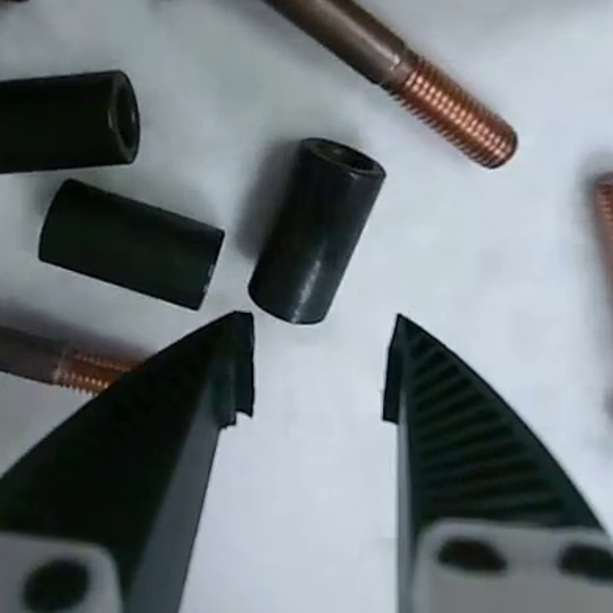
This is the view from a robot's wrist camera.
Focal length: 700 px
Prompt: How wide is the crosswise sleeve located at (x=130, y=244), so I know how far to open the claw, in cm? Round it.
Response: About 2 cm.

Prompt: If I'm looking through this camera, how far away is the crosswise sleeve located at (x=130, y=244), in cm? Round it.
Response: About 14 cm.

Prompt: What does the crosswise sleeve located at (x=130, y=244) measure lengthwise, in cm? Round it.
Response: About 3 cm.

